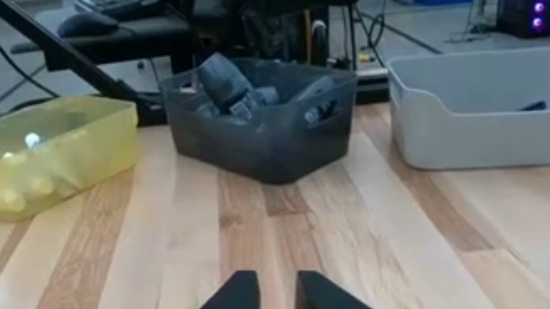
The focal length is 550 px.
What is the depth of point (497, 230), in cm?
42.7
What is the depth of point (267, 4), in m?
0.68
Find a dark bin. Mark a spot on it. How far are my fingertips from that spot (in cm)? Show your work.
Where the fingertips would meet: pixel (278, 293), depth ≈ 10.9 cm
Dark bin: pixel (259, 131), depth ≈ 51.2 cm
Forward = object depth − fingertip depth = 51.2 − 10.9 = 40.3 cm
Right of the fingertips ≈ 2.1 cm
Down from the fingertips ≈ -8.3 cm
Distance = √(forward² + right² + down²) = √(40.3² + 2.1² + (-8.3)²) = 41.2 cm
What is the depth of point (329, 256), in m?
0.42
